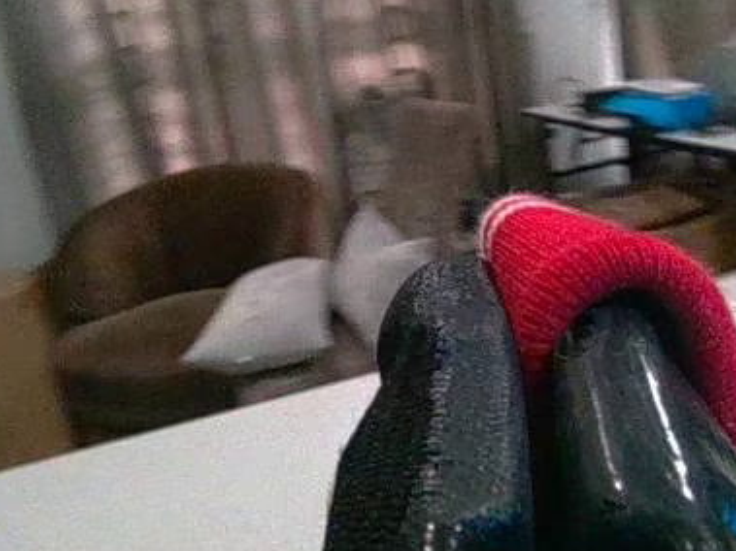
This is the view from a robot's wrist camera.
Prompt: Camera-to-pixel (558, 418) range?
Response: 69 mm

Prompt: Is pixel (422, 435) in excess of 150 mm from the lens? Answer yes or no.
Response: no

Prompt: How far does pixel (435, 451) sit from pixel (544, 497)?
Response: 14 mm

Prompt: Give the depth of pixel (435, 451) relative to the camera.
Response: 61 mm

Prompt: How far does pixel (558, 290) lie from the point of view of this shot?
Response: 74 mm

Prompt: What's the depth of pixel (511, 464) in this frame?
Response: 60 mm

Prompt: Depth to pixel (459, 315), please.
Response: 78 mm

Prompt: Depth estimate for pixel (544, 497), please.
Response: 68 mm

